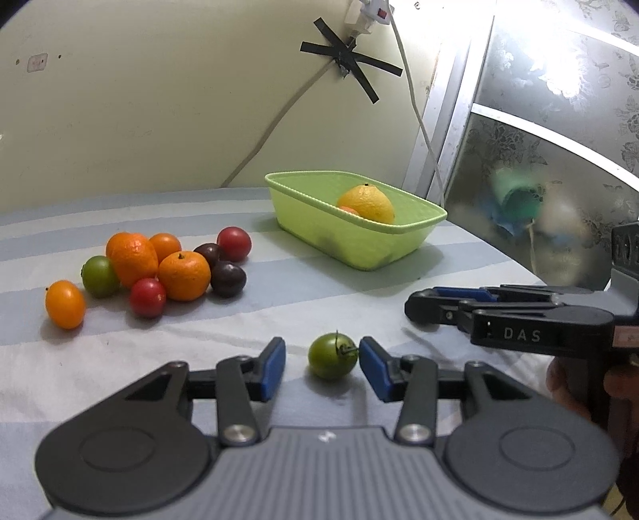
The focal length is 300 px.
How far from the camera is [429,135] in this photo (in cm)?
58.7

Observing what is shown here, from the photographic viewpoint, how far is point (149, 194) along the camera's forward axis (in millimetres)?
364

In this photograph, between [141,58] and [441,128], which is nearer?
[141,58]

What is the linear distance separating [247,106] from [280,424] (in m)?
0.43

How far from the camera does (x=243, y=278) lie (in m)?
0.20

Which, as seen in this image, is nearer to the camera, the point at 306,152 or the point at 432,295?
the point at 432,295

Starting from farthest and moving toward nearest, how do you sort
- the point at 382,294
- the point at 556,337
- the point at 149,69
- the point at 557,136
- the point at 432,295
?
the point at 557,136 > the point at 149,69 > the point at 382,294 > the point at 432,295 > the point at 556,337

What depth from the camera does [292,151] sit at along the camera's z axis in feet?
1.57

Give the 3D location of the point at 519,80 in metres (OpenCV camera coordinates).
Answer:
(0.397, -0.404, 0.416)

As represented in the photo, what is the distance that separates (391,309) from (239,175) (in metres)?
0.35

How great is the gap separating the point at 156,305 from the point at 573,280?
65.5 centimetres

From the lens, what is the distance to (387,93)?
508 mm

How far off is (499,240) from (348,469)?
0.64 m

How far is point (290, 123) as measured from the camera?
44.6 centimetres

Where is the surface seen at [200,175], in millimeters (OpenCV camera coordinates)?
(-197, -155, 412)

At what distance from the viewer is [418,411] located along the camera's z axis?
68 millimetres

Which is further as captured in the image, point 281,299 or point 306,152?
point 306,152

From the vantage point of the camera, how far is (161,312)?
17.2 centimetres

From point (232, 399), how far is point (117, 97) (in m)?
0.42

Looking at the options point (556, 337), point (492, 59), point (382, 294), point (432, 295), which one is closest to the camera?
point (556, 337)

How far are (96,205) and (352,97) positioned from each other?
458 mm

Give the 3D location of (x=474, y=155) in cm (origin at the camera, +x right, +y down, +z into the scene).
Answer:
(32.4, -26.6, 55.9)

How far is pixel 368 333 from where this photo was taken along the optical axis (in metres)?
0.20
